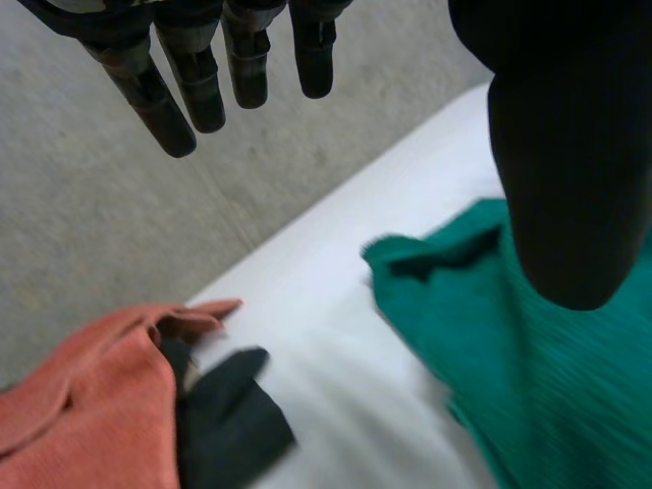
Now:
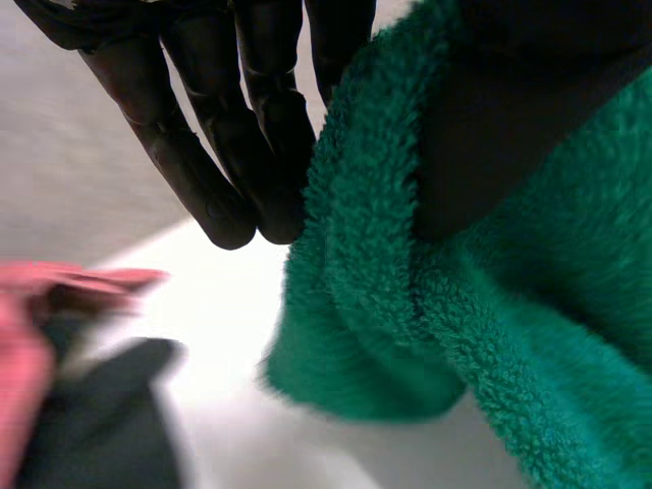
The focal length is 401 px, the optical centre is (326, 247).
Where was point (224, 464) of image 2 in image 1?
[322, 421]
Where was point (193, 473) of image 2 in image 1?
[300, 431]
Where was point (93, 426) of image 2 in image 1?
[219, 412]
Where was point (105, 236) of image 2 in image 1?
[186, 279]
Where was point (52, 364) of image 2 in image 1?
[174, 376]
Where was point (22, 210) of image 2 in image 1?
[122, 268]
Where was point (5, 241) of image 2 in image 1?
[113, 295]
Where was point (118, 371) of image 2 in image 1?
[227, 374]
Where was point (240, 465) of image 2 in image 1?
[334, 419]
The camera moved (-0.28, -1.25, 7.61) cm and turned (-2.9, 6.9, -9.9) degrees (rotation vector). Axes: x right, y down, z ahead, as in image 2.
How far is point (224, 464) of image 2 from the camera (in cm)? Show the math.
Same point in image 1: (322, 421)
Lens distortion: small
Without the rotation = (322, 421) rotated by (2.9, -6.9, 9.9) degrees = (246, 392)
Shift in y = 392 - 464 = -72 px
Pixels from centre = 392 - 247 = 145 px
Depth = (focal length × move down - pixels from centre × move ahead) / shift = (401 × (-1.25) - 145 × 7.61) / (-72) = (-501.25 - 1103.45) / (-72) = -1604.7 / (-72) = 22.3 cm
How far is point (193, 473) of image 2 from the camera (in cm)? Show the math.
Same point in image 1: (300, 431)
Lens distortion: small
Without the rotation = (300, 431) rotated by (2.9, -6.9, 9.9) degrees = (222, 399)
Shift in y = 399 - 473 = -74 px
Pixels from centre = 399 - 247 = 152 px
Depth = (focal length × move down - pixels from centre × move ahead) / shift = (401 × (-1.25) - 152 × 7.61) / (-74) = (-501.25 - 1156.72) / (-74) = -1657.97 / (-74) = 22.4 cm
